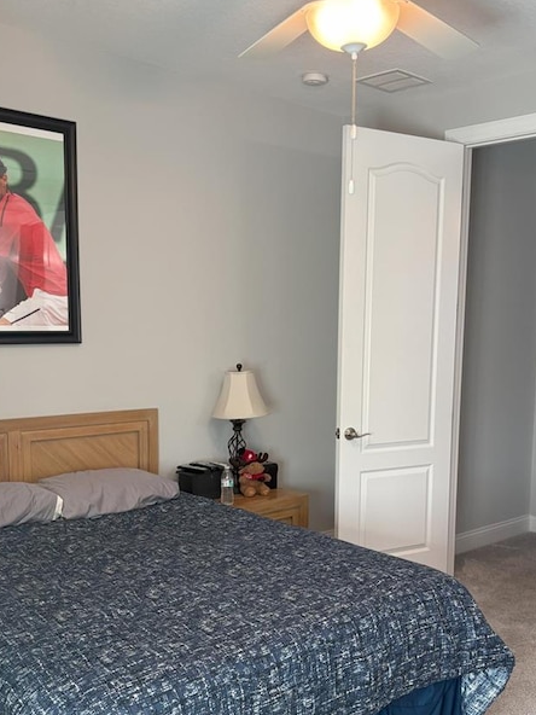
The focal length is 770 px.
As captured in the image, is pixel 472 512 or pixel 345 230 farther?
pixel 472 512

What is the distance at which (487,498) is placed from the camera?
16.8ft

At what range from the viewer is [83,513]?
10.3ft

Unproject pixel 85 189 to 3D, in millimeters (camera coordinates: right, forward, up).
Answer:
(-831, 3602, 761)

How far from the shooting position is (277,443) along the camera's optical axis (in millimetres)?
4424

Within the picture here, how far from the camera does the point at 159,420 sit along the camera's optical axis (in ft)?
12.8

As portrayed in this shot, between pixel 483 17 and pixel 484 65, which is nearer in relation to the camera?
pixel 483 17

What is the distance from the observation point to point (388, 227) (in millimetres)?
3954

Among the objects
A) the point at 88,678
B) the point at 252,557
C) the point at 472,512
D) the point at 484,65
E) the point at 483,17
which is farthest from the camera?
the point at 472,512

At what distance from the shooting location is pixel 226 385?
4.03 meters

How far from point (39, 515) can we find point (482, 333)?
3140mm

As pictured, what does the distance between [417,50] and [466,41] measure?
1.04 m

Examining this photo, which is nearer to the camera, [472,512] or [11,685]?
[11,685]

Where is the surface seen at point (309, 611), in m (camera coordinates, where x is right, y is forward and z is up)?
(0.12, 2.18, -0.74)

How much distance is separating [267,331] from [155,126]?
123cm

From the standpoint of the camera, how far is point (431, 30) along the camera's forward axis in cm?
255

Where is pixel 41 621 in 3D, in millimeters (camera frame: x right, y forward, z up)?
(-623, 2085, -726)

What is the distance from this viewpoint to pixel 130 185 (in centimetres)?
376

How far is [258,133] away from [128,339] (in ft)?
4.57

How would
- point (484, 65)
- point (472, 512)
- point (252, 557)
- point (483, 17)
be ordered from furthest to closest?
point (472, 512) → point (484, 65) → point (483, 17) → point (252, 557)

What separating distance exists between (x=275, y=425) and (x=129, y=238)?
136 cm

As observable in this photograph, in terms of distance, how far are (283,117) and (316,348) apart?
132 cm

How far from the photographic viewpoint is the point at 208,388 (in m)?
4.11
